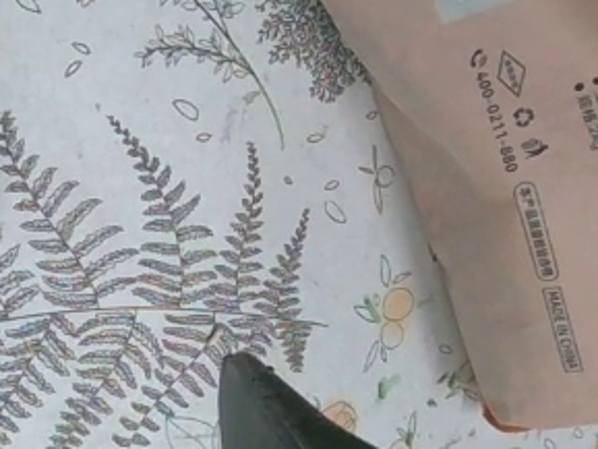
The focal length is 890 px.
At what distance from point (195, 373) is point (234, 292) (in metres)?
0.03

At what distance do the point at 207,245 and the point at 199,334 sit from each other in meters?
0.03

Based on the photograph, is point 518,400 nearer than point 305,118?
No

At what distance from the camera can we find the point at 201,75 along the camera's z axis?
0.24m

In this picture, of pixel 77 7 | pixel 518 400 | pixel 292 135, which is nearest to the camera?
pixel 77 7

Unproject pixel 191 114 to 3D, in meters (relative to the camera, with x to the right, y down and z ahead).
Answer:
(-0.029, -0.029, 0.237)

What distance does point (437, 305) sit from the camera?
0.30 metres

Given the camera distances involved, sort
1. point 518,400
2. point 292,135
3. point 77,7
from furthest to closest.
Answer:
point 518,400 > point 292,135 > point 77,7

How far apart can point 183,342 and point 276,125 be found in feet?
0.22

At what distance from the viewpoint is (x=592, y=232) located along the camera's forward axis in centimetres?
24.5

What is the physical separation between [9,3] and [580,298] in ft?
0.54

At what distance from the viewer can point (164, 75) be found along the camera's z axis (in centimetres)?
23.0

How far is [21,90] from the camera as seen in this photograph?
207 mm

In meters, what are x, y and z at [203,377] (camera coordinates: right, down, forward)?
(-0.027, 0.043, 0.251)

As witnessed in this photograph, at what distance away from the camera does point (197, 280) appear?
24.5cm

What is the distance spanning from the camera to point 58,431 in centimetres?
22.5

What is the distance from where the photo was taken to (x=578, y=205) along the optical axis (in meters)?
0.24

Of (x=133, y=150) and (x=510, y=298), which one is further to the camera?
(x=510, y=298)

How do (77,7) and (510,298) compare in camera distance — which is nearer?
(77,7)

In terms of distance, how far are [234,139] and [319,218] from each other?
38 mm

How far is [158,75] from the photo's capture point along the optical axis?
0.751ft

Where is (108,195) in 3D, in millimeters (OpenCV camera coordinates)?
(-49, -8, 225)

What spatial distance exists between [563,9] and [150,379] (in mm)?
139
